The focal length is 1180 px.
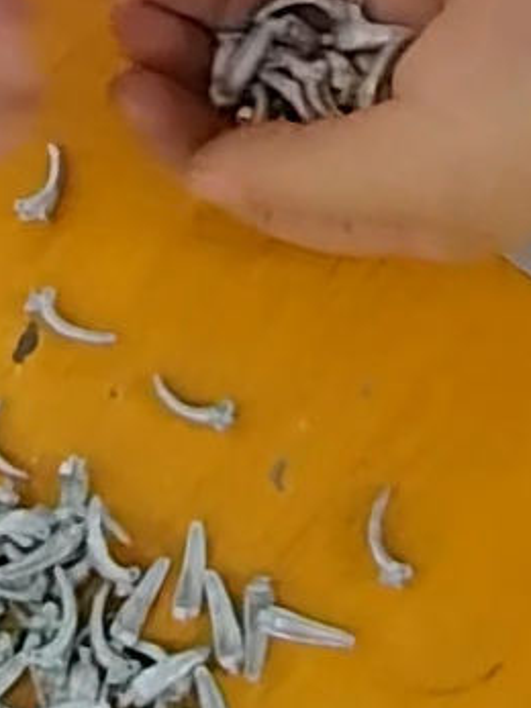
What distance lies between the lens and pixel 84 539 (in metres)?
0.25

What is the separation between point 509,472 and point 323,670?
2.23 inches

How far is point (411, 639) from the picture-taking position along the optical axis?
0.798 ft

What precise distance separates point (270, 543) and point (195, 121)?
0.09 meters

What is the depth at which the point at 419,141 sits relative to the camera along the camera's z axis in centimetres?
20.2

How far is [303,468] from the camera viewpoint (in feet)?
0.84

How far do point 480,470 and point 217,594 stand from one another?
6.1 centimetres

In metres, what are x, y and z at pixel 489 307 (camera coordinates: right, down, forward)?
(0.050, -0.010, 0.260)

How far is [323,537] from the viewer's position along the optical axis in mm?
251

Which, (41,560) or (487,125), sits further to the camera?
(41,560)

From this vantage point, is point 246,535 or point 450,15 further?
point 246,535

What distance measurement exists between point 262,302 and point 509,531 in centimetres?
7.4

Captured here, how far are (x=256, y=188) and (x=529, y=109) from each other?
57 millimetres

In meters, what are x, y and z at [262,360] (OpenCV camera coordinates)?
(0.000, 0.001, 0.264)

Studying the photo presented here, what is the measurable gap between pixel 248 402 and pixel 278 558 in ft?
0.11

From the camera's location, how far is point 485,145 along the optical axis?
0.20 m

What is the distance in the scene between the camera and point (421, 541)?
0.25 metres

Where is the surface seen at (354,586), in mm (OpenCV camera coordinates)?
(19, 49, 247)

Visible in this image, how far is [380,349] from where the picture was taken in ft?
0.86

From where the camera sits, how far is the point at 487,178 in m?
0.20
